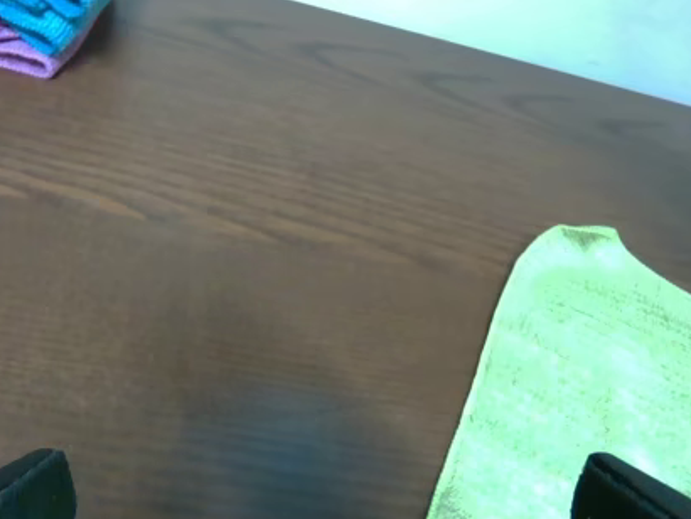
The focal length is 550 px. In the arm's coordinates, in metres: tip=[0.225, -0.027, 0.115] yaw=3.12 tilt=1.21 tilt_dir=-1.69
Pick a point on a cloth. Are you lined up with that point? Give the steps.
Cloth: at (624, 371)
Spot straight below the gripper: below the image
Gap right in the image ≈ 0.217 m
Gap up in the image ≈ 0.140 m
Image right, in the arm's axes = (cos(yaw), sin(yaw)) = (cos(3.12), sin(3.12)) = (-1.000, 0.022)
Image up, in the arm's axes = (-sin(yaw), cos(yaw)) = (-0.022, -1.000)
Move = gap right · image right + gap up · image up = 0.217 · (-1.000, 0.022) + 0.140 · (-0.022, -1.000) = (-0.220, -0.135) m
New position = tip + move = (0.225, -0.027) + (-0.220, -0.135) = (0.005, -0.162) m
Length of the move = √((-0.220)² + (-0.135)²) = 0.258 m
Lined up (within 0.02 m)? 0.258 ≥ 0.02, so no
